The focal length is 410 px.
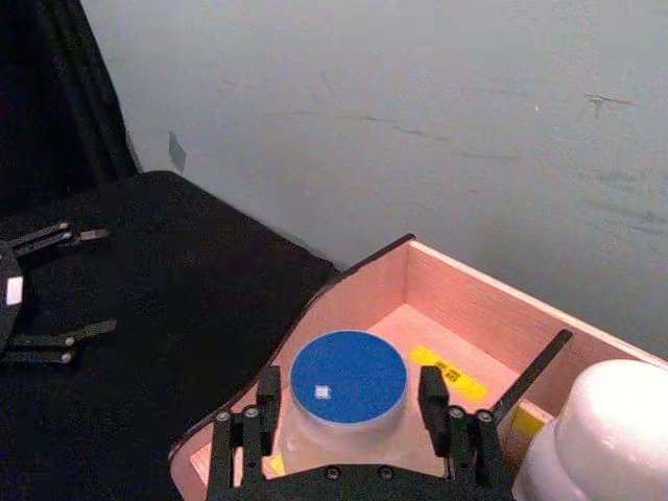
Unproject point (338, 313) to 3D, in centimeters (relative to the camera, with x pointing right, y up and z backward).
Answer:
(0.4, -3.8, -25.2)

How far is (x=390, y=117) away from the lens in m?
0.336

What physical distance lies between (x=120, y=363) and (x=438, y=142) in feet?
1.124

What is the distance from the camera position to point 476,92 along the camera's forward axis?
0.898 ft

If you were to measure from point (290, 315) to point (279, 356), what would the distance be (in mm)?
189

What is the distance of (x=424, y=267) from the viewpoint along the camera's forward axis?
0.270 meters

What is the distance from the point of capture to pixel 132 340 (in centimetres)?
40.5

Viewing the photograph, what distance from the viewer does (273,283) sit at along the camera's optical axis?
0.465 metres

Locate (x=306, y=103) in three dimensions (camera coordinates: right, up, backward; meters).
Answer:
(-0.025, 0.145, -0.406)

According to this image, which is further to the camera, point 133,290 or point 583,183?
point 133,290

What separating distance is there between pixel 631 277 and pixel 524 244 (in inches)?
2.68

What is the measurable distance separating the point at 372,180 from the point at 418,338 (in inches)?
6.65

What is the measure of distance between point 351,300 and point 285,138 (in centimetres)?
26.3

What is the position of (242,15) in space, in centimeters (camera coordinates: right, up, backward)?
(-9.1, 24.0, -41.5)

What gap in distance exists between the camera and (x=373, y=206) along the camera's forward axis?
0.401 m

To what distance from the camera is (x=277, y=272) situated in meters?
0.479

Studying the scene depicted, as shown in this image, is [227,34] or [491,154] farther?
[227,34]

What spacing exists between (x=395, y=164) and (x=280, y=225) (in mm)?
239

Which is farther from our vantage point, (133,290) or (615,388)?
(133,290)

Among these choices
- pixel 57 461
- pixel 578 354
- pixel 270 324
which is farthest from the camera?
pixel 270 324

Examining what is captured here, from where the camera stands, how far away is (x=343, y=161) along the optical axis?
0.404 meters

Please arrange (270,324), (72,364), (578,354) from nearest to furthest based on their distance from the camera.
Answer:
(578,354), (72,364), (270,324)

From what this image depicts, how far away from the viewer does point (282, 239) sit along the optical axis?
53.6cm
